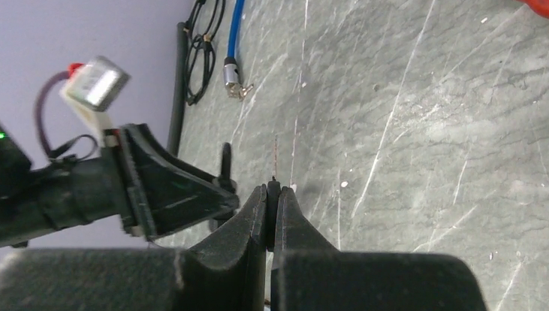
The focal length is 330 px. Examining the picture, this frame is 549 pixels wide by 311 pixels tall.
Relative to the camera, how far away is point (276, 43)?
46.3cm

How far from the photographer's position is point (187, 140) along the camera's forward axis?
0.70 meters

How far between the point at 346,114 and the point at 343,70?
0.167ft

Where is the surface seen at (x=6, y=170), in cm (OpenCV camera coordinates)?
(-20.3, 1.1, 25.3)

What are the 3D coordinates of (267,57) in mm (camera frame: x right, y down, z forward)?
(-10, -143, 476)

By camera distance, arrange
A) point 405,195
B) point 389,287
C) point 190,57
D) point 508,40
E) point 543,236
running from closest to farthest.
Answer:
1. point 389,287
2. point 543,236
3. point 508,40
4. point 405,195
5. point 190,57

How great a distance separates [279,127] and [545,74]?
279 mm

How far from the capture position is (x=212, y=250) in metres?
0.08

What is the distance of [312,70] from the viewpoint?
1.253 feet

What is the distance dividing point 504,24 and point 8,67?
829 mm

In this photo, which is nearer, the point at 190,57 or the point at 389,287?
the point at 389,287

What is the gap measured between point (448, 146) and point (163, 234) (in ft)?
0.78

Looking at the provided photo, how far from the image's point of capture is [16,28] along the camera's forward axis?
679 mm

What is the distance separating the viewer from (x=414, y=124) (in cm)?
25.8

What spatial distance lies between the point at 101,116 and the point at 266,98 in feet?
0.77

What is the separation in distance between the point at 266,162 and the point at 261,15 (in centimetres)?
25.1

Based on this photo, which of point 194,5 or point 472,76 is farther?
point 194,5

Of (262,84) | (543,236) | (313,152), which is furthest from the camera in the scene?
(262,84)

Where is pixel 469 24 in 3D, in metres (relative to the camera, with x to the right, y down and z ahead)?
(0.144, -0.097, 0.234)

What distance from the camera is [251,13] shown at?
1.805 feet

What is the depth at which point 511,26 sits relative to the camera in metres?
0.21

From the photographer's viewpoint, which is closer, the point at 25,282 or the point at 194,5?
the point at 25,282

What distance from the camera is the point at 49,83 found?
68.1 cm
